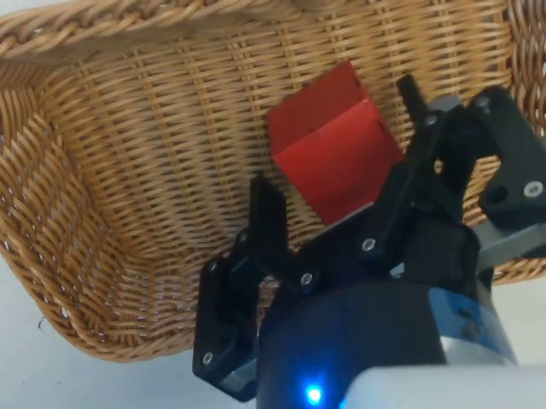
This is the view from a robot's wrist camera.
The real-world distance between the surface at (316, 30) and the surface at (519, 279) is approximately 0.172 m.
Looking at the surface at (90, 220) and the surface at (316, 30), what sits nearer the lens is the surface at (316, 30).
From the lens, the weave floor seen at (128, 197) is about 0.298 m away.
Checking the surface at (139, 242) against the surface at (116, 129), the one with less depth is the surface at (116, 129).
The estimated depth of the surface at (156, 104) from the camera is 0.267 m.
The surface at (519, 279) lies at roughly 0.287 m from the camera.
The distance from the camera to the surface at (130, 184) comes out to 0.293 m.
